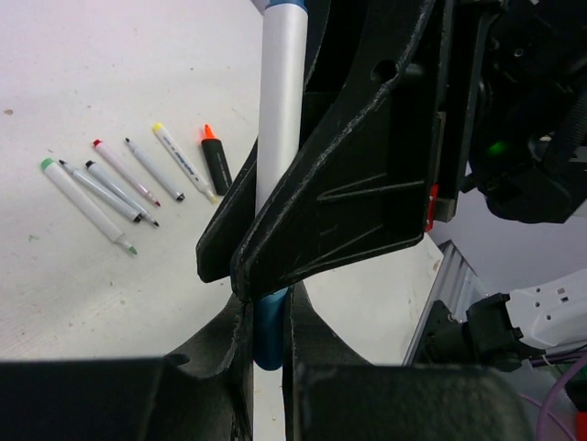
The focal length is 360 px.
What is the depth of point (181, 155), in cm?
41.0
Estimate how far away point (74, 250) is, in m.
0.300
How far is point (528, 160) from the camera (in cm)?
20.0
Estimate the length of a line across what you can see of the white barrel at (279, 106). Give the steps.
Physical size ≈ 1.3 cm
Endpoints: (259, 106), (301, 108)
Size in pixels = √((301 - 259)² + (108 - 106)²) = 42 px
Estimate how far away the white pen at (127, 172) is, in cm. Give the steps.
Physical size ≈ 8.7 cm
Endpoints: (95, 140), (159, 204)
Size in pixels = √((159 - 95)² + (204 - 140)²) = 91 px
Depth = focal length × physical size / size in pixels = 360 × 8.7 / 91 = 34.4 cm
